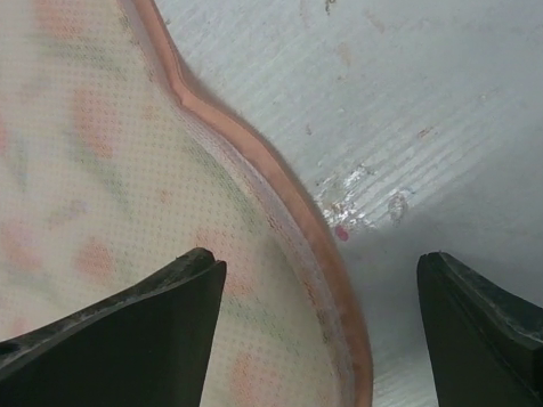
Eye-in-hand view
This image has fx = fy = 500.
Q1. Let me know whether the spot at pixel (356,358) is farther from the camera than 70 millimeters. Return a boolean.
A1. true

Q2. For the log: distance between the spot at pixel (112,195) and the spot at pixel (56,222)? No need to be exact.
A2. 33 millimeters

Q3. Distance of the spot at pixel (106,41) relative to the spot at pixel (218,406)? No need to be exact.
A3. 146 millimeters

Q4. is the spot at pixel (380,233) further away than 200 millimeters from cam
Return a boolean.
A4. false

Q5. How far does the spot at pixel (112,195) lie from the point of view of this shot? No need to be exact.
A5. 204 millimeters

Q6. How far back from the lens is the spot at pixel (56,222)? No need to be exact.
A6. 219 millimeters

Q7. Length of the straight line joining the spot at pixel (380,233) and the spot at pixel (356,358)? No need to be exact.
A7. 42 millimeters

